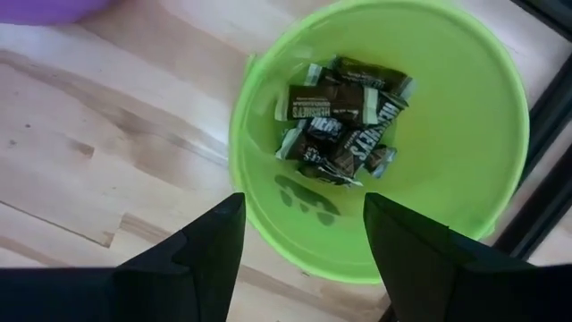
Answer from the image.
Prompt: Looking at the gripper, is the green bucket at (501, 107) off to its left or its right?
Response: Right.

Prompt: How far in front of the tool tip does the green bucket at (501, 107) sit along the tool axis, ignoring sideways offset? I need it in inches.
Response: 2.1 in.

